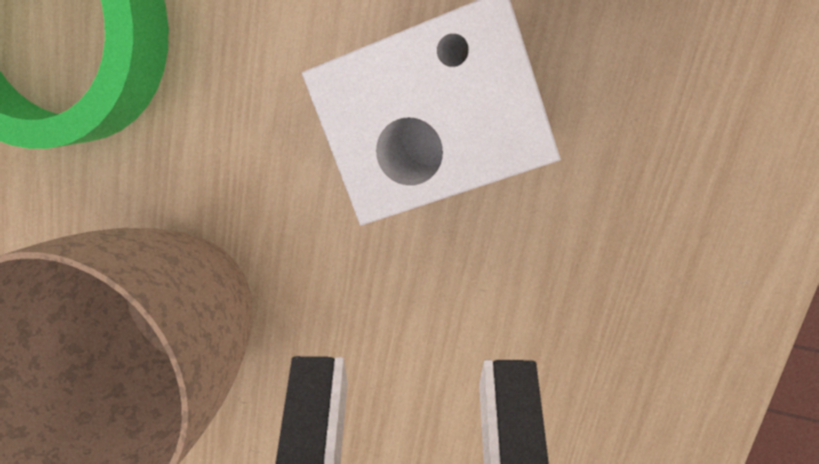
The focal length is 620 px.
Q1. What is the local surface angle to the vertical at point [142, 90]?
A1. ~0°.

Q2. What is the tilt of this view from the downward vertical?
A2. ~18°.

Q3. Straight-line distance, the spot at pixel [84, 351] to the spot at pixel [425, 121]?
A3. ~19 centimeters.

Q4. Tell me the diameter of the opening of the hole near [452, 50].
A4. ~1 centimeter.

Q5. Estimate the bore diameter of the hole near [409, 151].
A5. ~2 centimeters.

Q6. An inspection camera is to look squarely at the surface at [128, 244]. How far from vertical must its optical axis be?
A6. ~85°.

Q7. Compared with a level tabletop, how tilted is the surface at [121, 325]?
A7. ~68°.

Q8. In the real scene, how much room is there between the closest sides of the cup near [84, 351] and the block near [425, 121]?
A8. ~7 centimeters.

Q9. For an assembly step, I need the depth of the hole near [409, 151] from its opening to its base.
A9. ~4 centimeters.

